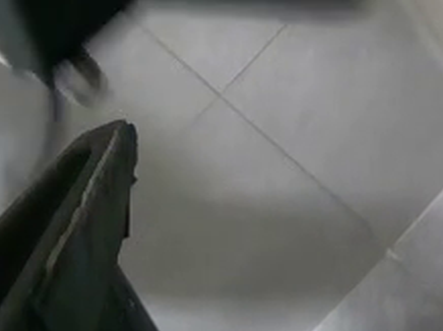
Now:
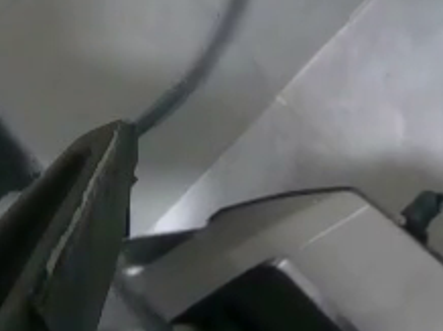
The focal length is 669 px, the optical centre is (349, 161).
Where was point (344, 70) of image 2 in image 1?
out of view
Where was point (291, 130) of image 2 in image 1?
[402, 286]
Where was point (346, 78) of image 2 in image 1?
out of view
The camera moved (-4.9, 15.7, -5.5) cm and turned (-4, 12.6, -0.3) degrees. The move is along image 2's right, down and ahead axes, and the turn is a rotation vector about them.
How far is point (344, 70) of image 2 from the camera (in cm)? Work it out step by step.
Same point in image 1: out of view, so can't triangulate
Depth ≈ 99.4 cm
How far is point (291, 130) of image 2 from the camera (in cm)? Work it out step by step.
Same point in image 1: (402, 286)
Lens distortion: small
Corrected for the turn = (402, 286) rotated by (4, -12.6, 0.3) degrees = (254, 239)
Disparity in y = 239 − 130 = 109 px
Pixels from centre = 239 − 161 = 78 px
Depth = (focal length × move down − pixels from centre × move ahead) ÷ disparity = (669 × 15.7 − 78 × (-5.5)) ÷ 109 = (10503.3 − (-429)) ÷ 109 = 10932.3 ÷ 109 = 100.3 cm
